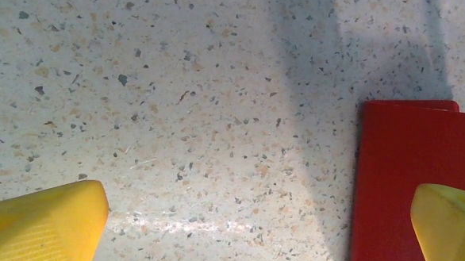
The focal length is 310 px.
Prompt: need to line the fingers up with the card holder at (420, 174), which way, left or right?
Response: Right

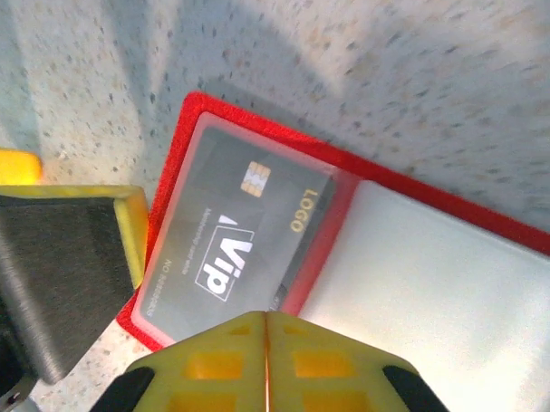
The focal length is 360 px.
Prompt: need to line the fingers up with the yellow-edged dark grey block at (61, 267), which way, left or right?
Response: Left

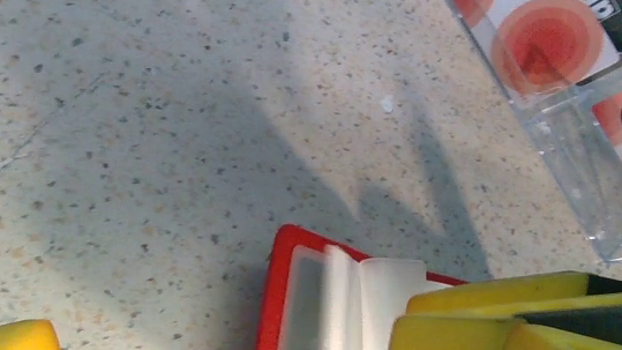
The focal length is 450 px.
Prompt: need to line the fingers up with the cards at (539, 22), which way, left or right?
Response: Right

